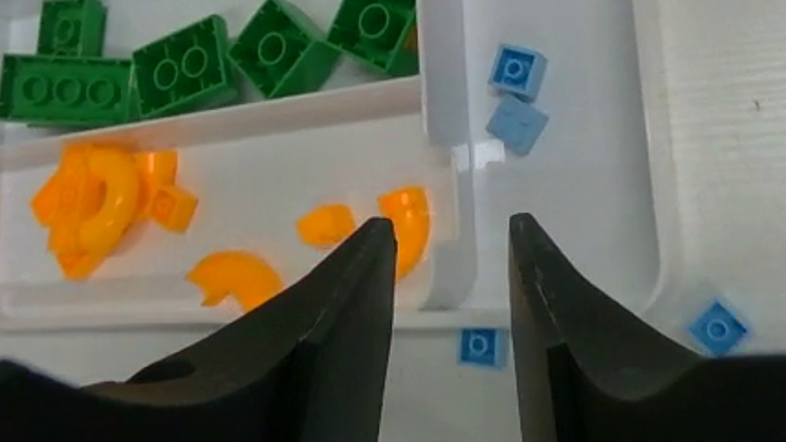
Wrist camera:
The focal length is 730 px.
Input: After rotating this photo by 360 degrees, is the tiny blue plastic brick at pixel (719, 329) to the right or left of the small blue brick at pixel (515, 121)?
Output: Right.
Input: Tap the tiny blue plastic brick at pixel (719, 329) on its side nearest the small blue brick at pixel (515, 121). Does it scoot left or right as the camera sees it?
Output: Right.
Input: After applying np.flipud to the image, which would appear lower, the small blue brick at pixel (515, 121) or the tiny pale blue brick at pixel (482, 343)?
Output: The small blue brick.
